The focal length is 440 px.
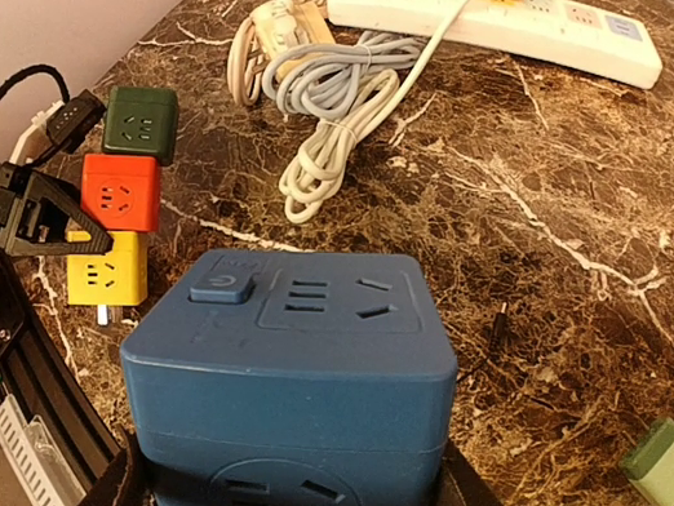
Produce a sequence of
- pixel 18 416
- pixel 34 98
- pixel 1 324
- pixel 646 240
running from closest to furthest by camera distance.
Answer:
1. pixel 646 240
2. pixel 18 416
3. pixel 1 324
4. pixel 34 98

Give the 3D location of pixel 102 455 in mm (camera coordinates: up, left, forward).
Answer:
(-175, 195, 313)

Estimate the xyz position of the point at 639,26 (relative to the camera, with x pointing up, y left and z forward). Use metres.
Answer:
(0.205, -0.289, 0.311)

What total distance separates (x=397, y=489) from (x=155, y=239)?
0.373 m

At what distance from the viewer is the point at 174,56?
528 millimetres

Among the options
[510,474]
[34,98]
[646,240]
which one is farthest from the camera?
[34,98]

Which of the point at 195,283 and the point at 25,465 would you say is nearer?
the point at 195,283

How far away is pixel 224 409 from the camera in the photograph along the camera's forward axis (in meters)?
0.069

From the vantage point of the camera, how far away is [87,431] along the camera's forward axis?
325 mm

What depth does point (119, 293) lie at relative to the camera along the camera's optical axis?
0.310 metres

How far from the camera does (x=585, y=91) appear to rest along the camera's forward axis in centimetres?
33.9

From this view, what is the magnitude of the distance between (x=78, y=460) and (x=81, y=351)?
0.104m

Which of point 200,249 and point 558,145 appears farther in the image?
point 200,249

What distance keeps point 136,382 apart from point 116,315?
1.117ft

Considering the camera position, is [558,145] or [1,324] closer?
[558,145]

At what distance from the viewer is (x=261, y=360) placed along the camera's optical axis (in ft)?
0.228

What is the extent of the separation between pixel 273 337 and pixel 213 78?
47.7 cm

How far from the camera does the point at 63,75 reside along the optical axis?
1.785 ft

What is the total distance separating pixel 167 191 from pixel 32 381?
245 mm

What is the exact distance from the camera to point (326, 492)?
2.91 inches

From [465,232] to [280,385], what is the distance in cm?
27.3

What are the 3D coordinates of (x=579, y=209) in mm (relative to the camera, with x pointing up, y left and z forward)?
(31, -183, 300)

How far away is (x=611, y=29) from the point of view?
1.011 ft
